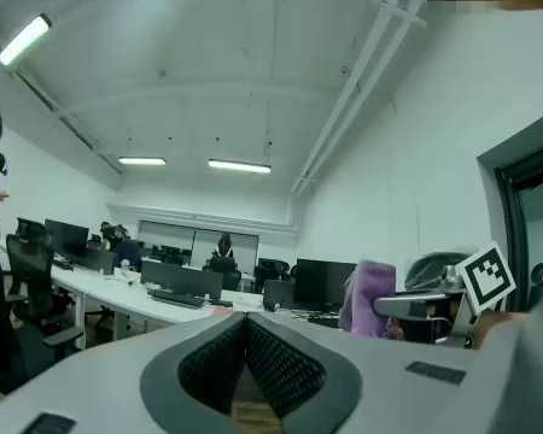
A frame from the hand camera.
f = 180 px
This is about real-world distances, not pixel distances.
<question>Say how far point column 145, row 216 is from point column 386, row 186.</question>
<answer>Roughly 531 centimeters</answer>
<question>Say how far point column 290, row 254 is from point column 274, row 268.</question>
<answer>Roughly 105 centimeters</answer>
<question>Say how far point column 196, row 283 is from point column 317, row 129.</question>
<answer>Roughly 306 centimeters</answer>
<question>How far is point column 317, row 129 from me, looking through this camera?</question>
<answer>Roughly 306 centimeters</answer>
